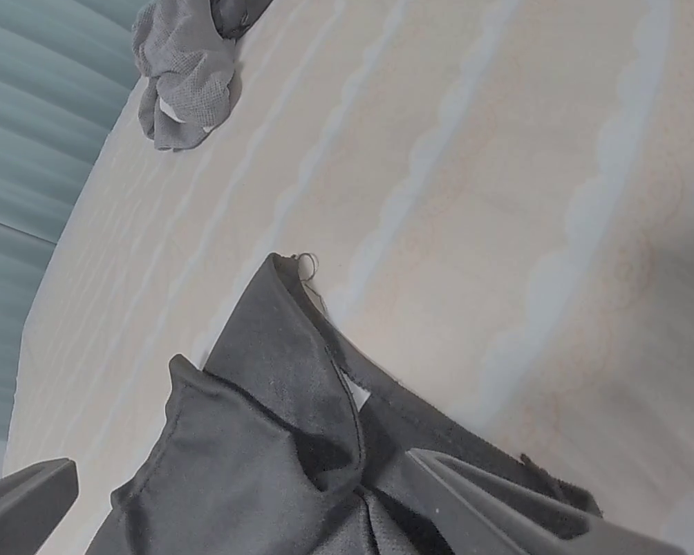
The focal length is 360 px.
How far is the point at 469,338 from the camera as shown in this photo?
5.14 inches

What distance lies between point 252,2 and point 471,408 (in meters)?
0.47

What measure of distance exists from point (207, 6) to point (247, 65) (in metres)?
0.12

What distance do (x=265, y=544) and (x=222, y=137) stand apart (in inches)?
12.71

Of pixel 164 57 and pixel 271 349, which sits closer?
pixel 271 349

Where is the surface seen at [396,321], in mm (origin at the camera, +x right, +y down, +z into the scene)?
(20, 18, 150)

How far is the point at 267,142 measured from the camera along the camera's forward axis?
0.26 metres

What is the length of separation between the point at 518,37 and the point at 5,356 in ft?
7.53

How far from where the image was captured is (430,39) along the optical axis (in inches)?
7.36

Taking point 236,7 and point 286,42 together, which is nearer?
point 286,42

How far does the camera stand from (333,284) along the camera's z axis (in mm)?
177

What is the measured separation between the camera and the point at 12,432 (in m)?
0.66

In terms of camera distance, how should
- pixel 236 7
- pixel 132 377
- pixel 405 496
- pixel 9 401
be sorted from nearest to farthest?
pixel 405 496
pixel 132 377
pixel 236 7
pixel 9 401

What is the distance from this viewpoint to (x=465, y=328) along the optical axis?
132 millimetres

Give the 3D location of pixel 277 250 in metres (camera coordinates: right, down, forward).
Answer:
(-0.040, -0.016, 0.210)

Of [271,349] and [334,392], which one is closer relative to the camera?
[334,392]

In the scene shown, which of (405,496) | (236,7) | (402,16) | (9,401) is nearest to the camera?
(405,496)

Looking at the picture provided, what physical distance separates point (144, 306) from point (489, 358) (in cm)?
30.3

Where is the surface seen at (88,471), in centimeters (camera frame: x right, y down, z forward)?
(-25.5, 20.9, 27.7)

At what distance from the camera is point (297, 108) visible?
0.25 meters

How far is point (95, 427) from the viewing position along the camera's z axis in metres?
0.29

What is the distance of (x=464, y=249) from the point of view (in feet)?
0.47

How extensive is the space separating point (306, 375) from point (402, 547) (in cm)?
7.8
